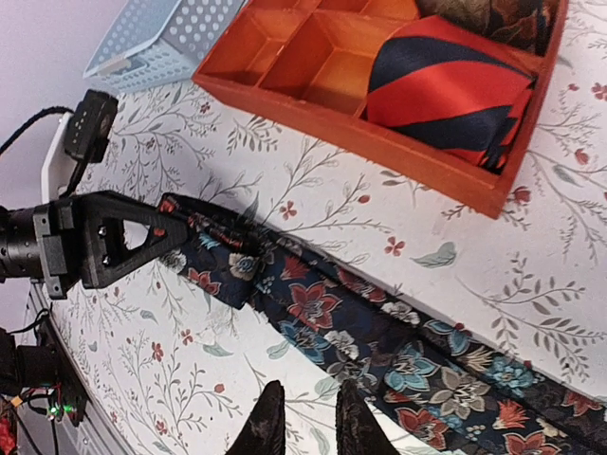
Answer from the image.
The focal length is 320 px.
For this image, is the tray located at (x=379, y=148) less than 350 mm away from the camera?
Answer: yes
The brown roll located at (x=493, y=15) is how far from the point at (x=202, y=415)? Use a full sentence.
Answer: Measured in 3D, the distance from the point at (x=202, y=415) to the brown roll located at (x=493, y=15) is 342 mm.
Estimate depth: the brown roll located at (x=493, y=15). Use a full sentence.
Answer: Seen from the camera, the brown roll located at (x=493, y=15) lies at a depth of 123 mm.
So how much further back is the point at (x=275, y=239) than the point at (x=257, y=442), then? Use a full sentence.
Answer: The range offset of the point at (x=275, y=239) beyond the point at (x=257, y=442) is 168 mm.
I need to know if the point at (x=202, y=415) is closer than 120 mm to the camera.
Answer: no
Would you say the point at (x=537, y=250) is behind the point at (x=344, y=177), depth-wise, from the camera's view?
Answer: no
